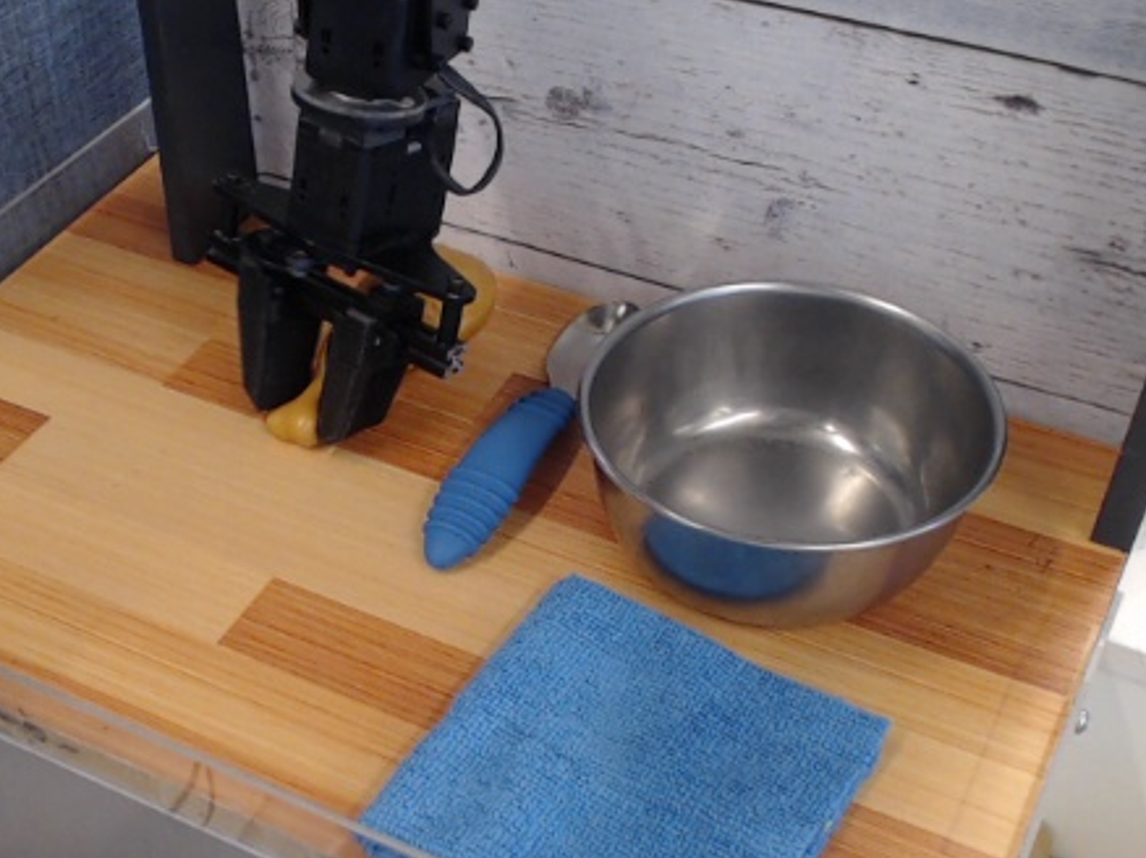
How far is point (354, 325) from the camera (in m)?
0.487
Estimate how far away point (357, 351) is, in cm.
49.0
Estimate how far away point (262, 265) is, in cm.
50.3
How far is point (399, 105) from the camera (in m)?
0.464
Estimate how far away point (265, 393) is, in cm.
52.9
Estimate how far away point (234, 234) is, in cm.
52.3
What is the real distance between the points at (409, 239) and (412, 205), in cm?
1.1
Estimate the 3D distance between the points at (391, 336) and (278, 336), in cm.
4.7
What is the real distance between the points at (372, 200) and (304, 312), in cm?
6.0
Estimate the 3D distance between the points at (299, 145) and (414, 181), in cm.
3.7
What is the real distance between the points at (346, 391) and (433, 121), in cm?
8.6
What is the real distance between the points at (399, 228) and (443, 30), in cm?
6.4
